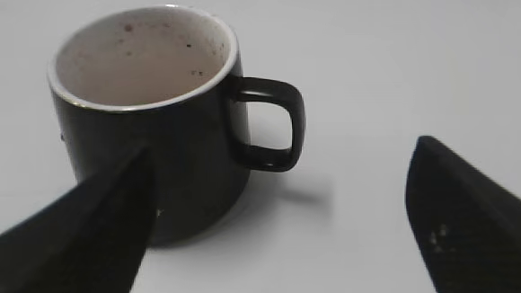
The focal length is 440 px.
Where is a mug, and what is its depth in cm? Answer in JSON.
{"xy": [148, 77], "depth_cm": 24.3}
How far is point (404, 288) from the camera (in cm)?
20.8
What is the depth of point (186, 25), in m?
0.23
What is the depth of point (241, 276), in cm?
20.9
